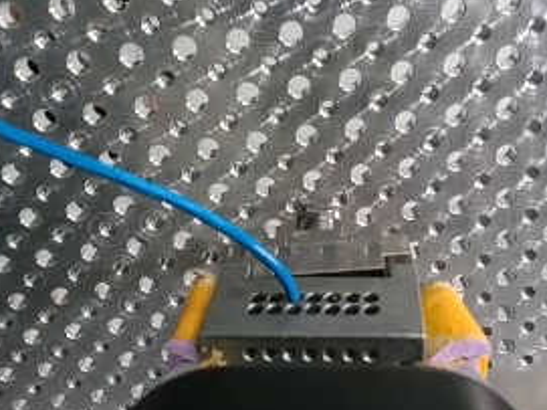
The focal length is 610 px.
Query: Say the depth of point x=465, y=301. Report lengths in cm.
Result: 28.1 centimetres.
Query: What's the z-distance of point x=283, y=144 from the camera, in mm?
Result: 250 millimetres.
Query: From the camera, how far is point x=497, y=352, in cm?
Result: 29.3 centimetres.
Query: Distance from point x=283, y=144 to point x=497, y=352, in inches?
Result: 5.9 inches.
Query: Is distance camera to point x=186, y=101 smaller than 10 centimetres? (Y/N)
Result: N.
